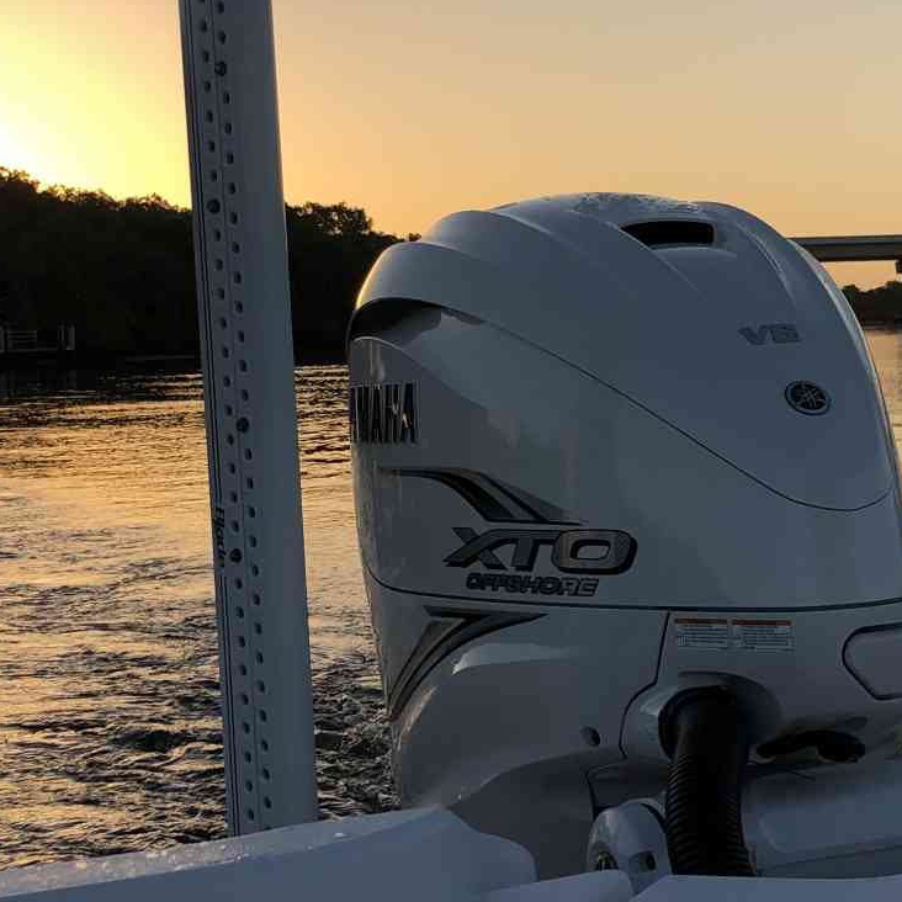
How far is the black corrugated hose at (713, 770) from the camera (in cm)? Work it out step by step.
Edges: (703, 687), (709, 877)
Physical span ~ 30.5 cm
Span in the image = sqrt((709 - 703)**2 + (877 - 687)**2) = 190 px
Focal length ~ 1810 px
Depth = focal length * physical span / span in the image = 1810 * 30.5 / 190 = 290.6 cm
